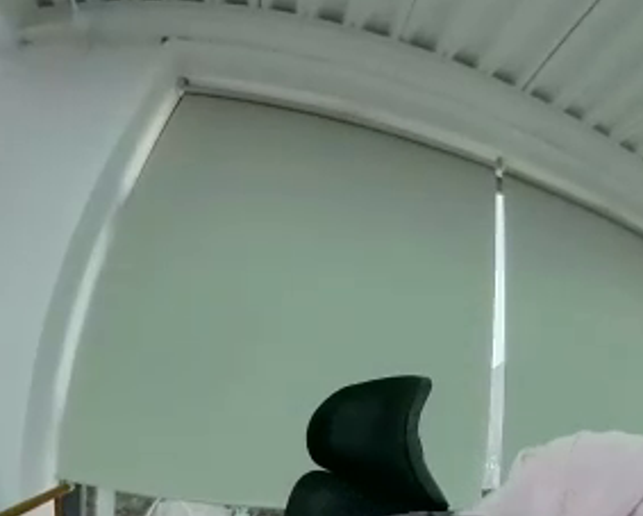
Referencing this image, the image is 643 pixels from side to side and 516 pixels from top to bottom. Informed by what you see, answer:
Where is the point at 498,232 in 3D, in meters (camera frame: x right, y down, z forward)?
(0.921, -0.168, 1.686)

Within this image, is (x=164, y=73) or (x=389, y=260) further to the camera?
(x=164, y=73)

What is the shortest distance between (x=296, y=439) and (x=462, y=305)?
945 millimetres

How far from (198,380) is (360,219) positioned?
970 mm

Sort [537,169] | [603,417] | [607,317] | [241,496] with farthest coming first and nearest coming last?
[537,169]
[607,317]
[603,417]
[241,496]

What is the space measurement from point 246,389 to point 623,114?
255.2 cm

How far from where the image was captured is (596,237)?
177.4 cm

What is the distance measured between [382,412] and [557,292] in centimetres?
164.6

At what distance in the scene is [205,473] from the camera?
3.683 feet

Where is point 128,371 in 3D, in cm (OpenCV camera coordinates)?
(-75.8, 39.1, 126.2)

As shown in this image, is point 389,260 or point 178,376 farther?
point 389,260

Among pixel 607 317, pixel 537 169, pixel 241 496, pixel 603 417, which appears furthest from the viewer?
pixel 537 169

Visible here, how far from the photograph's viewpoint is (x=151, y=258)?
1.462 m

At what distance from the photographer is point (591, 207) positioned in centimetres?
186.5

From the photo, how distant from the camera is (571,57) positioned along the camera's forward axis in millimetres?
1471

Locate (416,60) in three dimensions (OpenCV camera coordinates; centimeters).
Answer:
(44.4, -107.5, 175.1)

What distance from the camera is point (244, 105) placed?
73.19 inches

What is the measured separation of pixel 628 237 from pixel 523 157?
104.2 centimetres

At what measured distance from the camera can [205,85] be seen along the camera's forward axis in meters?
1.855

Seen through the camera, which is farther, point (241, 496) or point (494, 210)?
point (494, 210)

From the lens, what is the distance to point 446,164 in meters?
1.844

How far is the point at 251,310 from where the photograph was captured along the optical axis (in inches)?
55.18

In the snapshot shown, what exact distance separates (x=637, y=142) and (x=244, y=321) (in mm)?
2589
